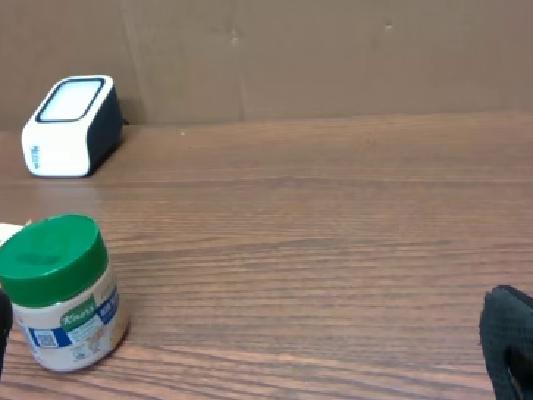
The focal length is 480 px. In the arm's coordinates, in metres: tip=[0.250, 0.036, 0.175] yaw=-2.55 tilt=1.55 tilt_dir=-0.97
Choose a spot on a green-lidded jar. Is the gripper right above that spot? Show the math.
Green-lidded jar: at (50, 261)
Going straight down, the gripper lands: below the image
Error right in the image: about -0.141 m
Error up in the image: about 0.156 m
Image right, in the arm's axes = (cos(yaw), sin(yaw)) = (cos(-2.55), sin(-2.55)) = (-0.830, -0.558)
Image up, in the arm's axes = (-sin(yaw), cos(yaw)) = (0.558, -0.830)
Move = error right * image right + error up * image up = -0.141 * (-0.830, -0.558) + 0.156 * (0.558, -0.830) = (0.204, -0.051) m
New position = tip + move = (0.250, 0.036) + (0.204, -0.051) = (0.454, -0.015) m
Distance to move = sqrt(0.204^2 + (-0.051)^2) = 0.210 m
Lined up (within 0.02 m)? 0.210 >= 0.02, so no
